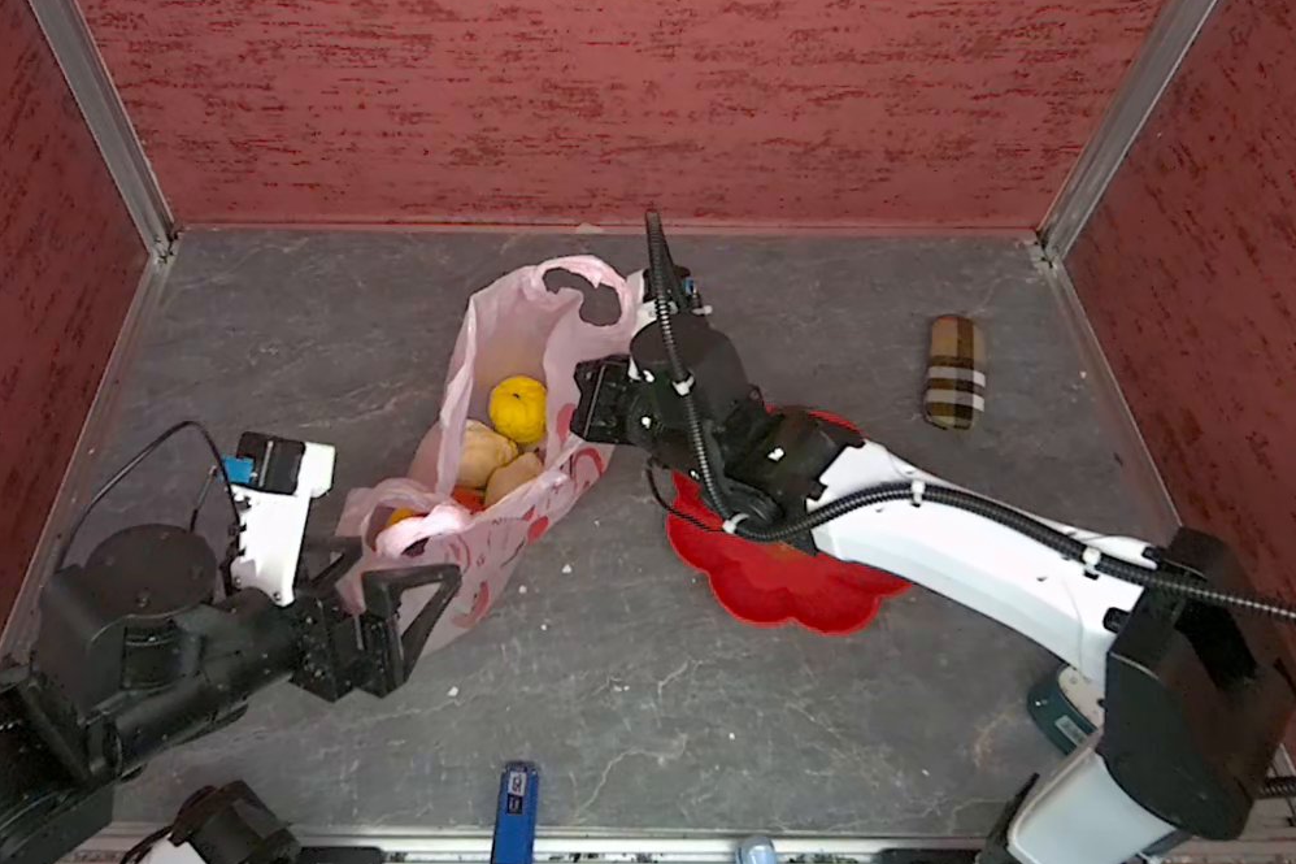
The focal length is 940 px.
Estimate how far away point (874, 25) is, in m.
1.03
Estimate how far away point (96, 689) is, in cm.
42.4
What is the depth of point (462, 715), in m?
0.85
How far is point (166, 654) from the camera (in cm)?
43.3
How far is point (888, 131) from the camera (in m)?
1.15
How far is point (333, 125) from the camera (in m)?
1.14
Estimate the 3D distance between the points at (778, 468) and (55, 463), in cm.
83.2
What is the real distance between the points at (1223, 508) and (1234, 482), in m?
0.03
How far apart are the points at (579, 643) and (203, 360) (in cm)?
55.4
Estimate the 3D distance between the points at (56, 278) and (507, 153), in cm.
53.1
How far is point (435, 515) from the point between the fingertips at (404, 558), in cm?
5.9
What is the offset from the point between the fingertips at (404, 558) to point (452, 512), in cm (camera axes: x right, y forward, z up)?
3.6, -3.5, 3.7
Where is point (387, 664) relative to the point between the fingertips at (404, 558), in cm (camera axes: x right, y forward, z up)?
0.8, -9.8, -3.4
